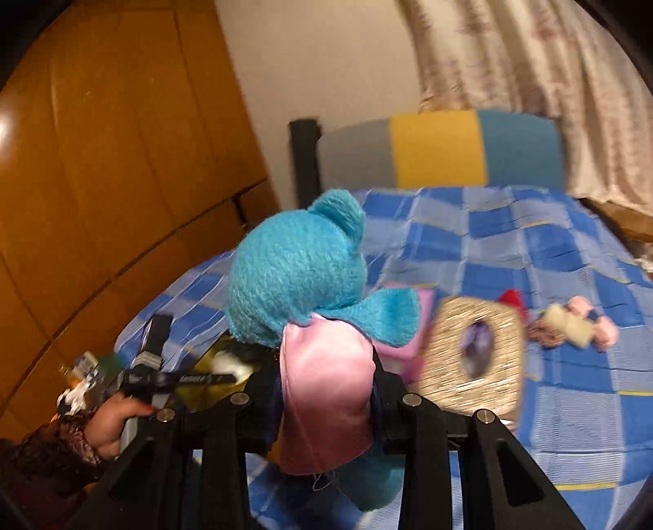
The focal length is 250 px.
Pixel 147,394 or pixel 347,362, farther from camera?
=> Seen from the camera, of pixel 147,394 and pixel 347,362 the further one is pixel 147,394.
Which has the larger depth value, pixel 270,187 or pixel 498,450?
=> Between pixel 498,450 and pixel 270,187, the one that lies farther from the camera is pixel 270,187.
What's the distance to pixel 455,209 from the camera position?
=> Looking through the camera, pixel 455,209 is about 72.5 cm away.
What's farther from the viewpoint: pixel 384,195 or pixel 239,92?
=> Depth comparison of pixel 384,195 and pixel 239,92: the farther is pixel 239,92.
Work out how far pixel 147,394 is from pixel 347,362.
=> The direct distance between pixel 147,394 and pixel 347,362 works out to 27.8 cm.
